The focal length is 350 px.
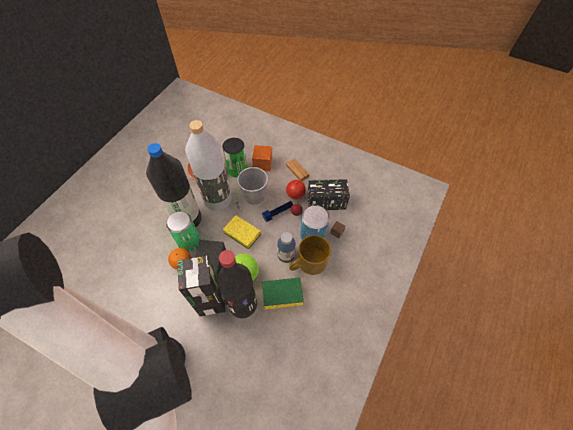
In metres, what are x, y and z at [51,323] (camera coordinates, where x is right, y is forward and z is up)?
(-0.233, 0.338, -0.108)

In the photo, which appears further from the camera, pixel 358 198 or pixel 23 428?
pixel 358 198

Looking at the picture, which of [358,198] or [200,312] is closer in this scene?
[200,312]

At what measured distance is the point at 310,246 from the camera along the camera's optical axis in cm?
99.0

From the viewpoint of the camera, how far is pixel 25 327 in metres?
0.33

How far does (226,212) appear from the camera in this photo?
106.2cm

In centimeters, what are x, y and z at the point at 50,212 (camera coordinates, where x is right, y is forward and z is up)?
(-72.6, 105.8, 0.9)

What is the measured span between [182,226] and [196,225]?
13.5 centimetres

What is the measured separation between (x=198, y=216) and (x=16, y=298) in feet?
2.30

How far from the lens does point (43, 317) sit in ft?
1.10

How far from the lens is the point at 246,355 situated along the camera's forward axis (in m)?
0.84

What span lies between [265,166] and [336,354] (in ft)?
1.99

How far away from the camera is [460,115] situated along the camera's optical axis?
2540 mm

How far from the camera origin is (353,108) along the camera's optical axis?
2.57m

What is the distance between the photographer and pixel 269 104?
258.7cm

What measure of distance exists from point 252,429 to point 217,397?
0.11m
